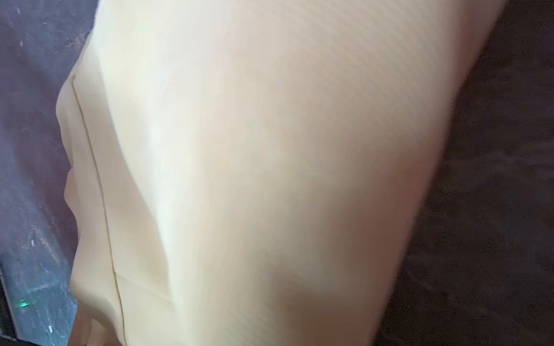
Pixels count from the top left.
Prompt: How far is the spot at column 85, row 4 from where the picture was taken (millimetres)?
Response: The spot at column 85, row 4 sits about 184 millimetres away.

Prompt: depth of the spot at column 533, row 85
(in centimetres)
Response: Estimated at 6.7 centimetres.

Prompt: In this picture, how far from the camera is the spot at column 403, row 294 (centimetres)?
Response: I'd estimate 8.5 centimetres.

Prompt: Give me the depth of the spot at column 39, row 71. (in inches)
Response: I'd say 9.8 inches.

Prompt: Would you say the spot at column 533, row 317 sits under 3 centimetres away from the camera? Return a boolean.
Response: False

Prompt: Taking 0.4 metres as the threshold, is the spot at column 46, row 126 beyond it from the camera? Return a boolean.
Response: False

